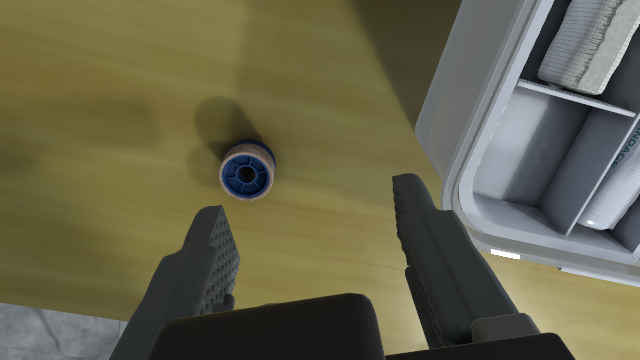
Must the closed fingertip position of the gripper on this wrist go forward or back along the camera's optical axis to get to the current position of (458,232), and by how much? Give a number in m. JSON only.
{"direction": "back", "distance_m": 0.047}

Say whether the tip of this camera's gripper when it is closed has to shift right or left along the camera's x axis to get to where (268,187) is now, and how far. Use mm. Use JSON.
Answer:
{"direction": "left", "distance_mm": 32}

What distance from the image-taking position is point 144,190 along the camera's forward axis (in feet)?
0.934

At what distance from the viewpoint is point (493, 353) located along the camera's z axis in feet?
0.216

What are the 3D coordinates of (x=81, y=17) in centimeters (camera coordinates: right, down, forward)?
(-14.5, -9.9, 23.5)

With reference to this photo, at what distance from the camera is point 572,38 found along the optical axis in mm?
168

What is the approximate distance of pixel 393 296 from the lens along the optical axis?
0.338 meters

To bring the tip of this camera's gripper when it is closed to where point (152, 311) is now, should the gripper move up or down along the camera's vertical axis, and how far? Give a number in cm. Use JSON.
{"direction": "down", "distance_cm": 1.9}

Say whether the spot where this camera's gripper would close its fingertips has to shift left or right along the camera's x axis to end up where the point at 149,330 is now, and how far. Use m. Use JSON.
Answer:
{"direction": "left", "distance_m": 0.040}

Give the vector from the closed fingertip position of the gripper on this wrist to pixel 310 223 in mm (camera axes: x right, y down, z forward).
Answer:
(-4, 18, 145)

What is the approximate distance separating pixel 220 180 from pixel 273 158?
40 millimetres

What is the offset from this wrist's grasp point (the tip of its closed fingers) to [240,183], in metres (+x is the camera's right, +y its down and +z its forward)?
(-0.052, -0.014, 0.108)

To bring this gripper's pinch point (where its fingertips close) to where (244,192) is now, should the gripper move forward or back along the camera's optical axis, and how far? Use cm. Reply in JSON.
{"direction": "forward", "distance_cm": 10.9}

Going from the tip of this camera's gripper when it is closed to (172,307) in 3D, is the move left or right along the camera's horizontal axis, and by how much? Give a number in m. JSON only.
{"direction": "left", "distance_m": 0.037}

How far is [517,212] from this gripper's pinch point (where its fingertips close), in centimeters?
12.4

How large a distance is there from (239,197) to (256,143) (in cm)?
3.9

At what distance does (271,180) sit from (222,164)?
0.110 feet

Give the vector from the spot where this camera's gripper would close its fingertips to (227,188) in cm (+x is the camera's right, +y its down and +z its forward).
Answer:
(-5.9, -1.0, 10.3)

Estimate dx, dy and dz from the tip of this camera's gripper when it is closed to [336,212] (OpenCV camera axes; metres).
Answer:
(0.016, 0.009, 0.142)

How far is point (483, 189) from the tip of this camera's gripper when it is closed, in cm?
11.3
